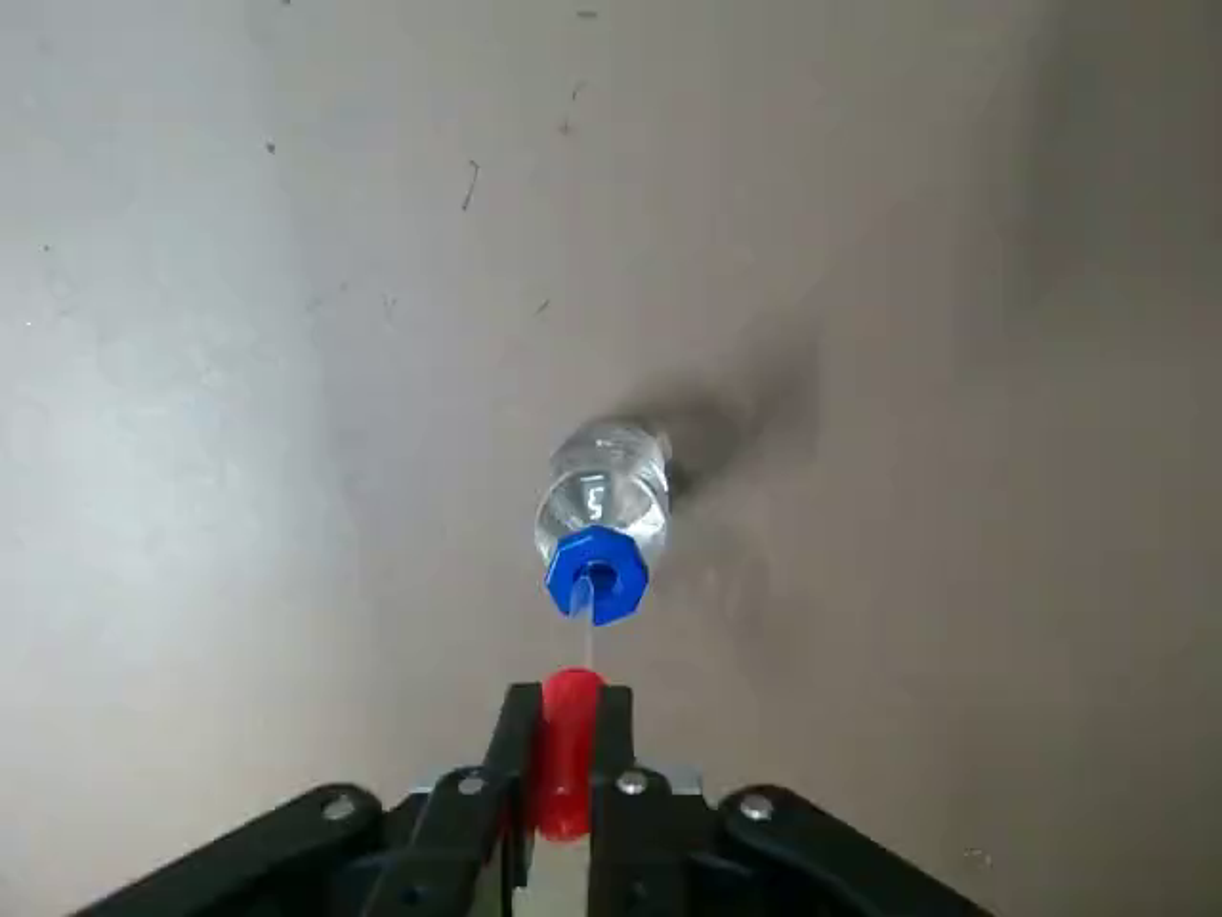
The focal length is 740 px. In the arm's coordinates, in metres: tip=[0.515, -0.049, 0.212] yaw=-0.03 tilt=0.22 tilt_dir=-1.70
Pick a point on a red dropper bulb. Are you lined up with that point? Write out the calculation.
Red dropper bulb: at (566, 757)
Spot straight below the gripper: (601, 471)
Offset right in the image ≈ 0.001 m
Offset up in the image ≈ 0.009 m (measured in the arm's xy plane; from this camera angle, the point appears below the landing spot)
Image right, in the arm's axes = (cos(yaw), sin(yaw)) = (cos(-0.03), sin(-0.03)) = (1.000, -0.030)
Image up, in the arm's axes = (-sin(yaw), cos(yaw)) = (0.030, 1.000)
Move = offset right × image right + offset up × image up = 0.001 × (1.000, -0.030) + 0.009 × (0.030, 1.000) = (0.001, 0.009) m
Goal = tip + move = (0.515, -0.049) + (0.001, 0.009) = (0.516, -0.040) m
Distance to move = √(0.001² + 0.009²) = 0.009 m
Lined up (within 0.02 m)? 0.009 < 0.02, so yes
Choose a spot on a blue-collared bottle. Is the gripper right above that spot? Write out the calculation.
Blue-collared bottle: at (602, 501)
Spot straight below the gripper: (601, 471)
Offset right in the image ≈ 0.001 m
Offset up in the image ≈ -0.007 m
Image right, in the arm's axes = (cos(yaw), sin(yaw)) = (cos(-0.03), sin(-0.03)) = (1.000, -0.030)
Image up, in the arm's axes = (-sin(yaw), cos(yaw)) = (0.030, 1.000)
Move = offset right × image right + offset up × image up = 0.001 × (1.000, -0.030) + (-0.007) × (0.030, 1.000) = (0.001, -0.007) m
Goal = tip + move = (0.515, -0.049) + (0.001, -0.007) = (0.516, -0.056) m
Distance to move = √(0.001² + (-0.007)²) = 0.007 m
Lined up (within 0.02 m)? 0.007 < 0.02, so yes
